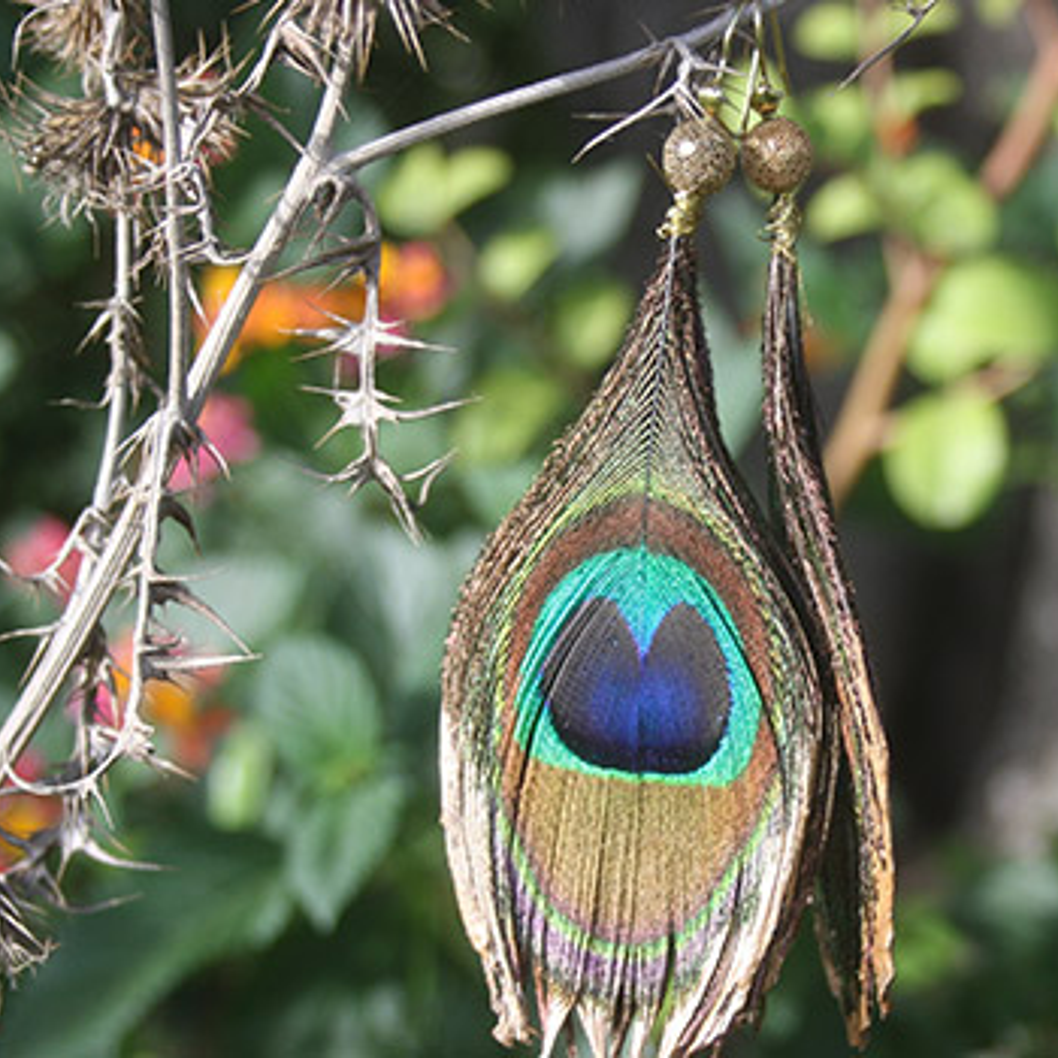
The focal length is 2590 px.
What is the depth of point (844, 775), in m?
0.201
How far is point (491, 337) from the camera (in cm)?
44.5
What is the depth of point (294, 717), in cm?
33.6
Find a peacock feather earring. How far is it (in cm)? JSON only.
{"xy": [826, 609], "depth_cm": 19.8}
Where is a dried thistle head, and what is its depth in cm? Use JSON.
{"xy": [122, 134], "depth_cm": 20.7}
